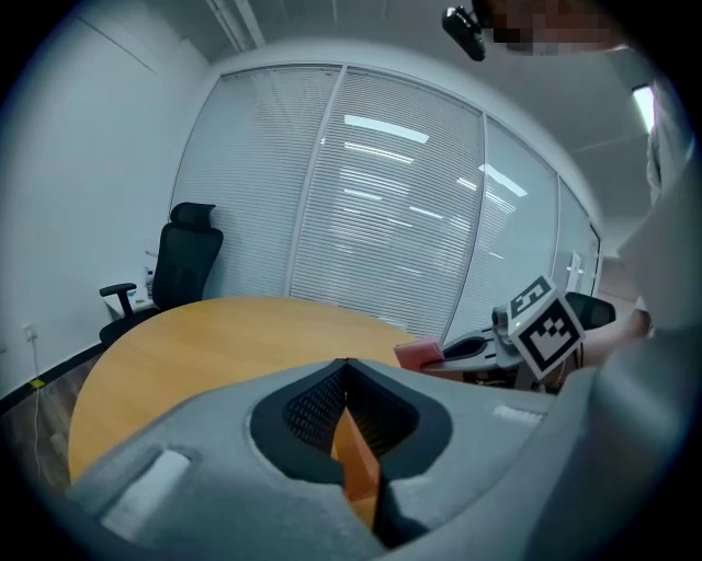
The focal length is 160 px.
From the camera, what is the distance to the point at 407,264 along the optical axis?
0.95 meters

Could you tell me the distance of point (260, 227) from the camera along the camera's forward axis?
91.5 centimetres

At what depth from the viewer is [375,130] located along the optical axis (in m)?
0.81

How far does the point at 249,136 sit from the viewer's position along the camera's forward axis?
79.5 centimetres

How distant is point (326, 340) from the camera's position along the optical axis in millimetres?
516

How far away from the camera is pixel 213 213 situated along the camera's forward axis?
0.89 meters

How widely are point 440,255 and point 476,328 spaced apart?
630 mm

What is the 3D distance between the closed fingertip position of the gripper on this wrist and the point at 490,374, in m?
0.15

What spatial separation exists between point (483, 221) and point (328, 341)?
1.18 m

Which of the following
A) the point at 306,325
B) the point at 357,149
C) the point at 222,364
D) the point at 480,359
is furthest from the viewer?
the point at 357,149

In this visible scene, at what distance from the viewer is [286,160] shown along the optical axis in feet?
2.77

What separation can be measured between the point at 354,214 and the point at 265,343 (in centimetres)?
77.1

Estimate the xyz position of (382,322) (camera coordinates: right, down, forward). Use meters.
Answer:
(0.159, 0.216, 0.786)

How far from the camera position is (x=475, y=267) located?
0.94 m

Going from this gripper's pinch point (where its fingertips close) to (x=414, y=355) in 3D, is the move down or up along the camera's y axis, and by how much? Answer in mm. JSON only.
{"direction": "down", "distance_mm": 54}

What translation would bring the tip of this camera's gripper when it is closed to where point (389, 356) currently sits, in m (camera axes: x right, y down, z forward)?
(0.121, 0.198, 0.386)

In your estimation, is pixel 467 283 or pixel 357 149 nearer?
pixel 357 149

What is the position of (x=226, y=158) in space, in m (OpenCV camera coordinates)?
(-0.830, -0.813, 0.817)

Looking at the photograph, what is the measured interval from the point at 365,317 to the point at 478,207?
40.20 inches

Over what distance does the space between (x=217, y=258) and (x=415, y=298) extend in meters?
1.32

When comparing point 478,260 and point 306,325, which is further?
point 478,260

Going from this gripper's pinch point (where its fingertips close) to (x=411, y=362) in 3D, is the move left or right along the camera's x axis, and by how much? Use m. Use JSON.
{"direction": "right", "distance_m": 0.080}

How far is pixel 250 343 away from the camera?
1.292 feet

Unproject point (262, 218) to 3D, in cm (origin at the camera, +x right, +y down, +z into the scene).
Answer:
(-52.6, -36.4, 90.6)

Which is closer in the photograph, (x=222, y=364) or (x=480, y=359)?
(x=480, y=359)

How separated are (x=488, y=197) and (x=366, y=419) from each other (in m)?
1.38

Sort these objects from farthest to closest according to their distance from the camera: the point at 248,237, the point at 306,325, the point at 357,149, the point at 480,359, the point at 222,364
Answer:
the point at 248,237, the point at 357,149, the point at 306,325, the point at 222,364, the point at 480,359
